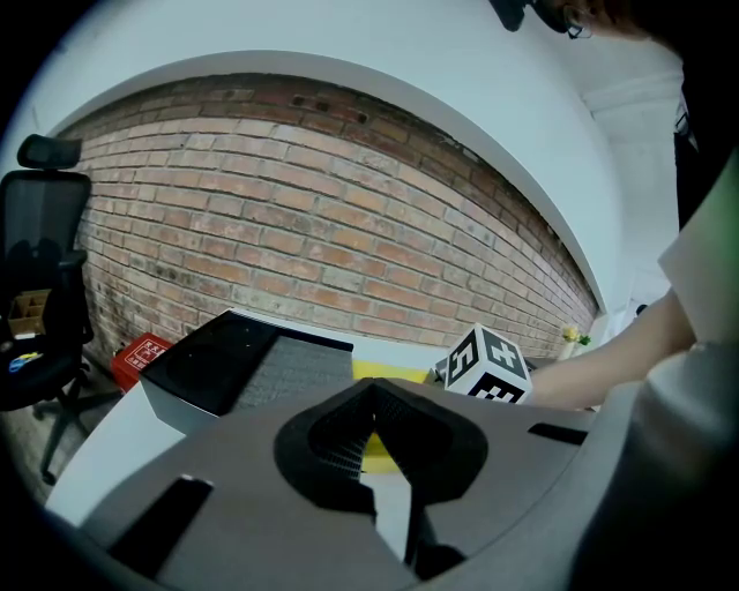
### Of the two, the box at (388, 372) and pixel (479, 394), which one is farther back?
That would be the box at (388, 372).

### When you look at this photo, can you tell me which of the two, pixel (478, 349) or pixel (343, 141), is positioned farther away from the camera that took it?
That would be pixel (343, 141).

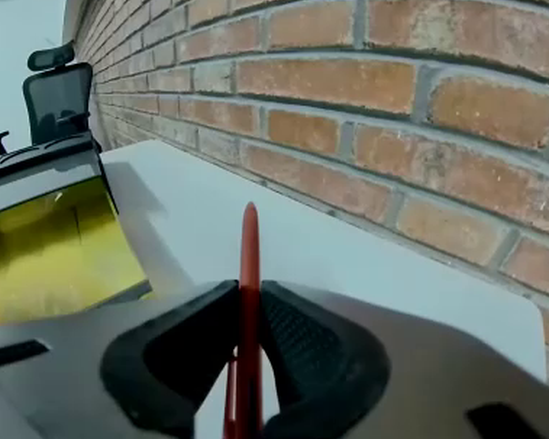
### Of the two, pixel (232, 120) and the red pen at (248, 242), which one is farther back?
That would be pixel (232, 120).

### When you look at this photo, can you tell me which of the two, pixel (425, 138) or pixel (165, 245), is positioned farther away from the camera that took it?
That would be pixel (165, 245).

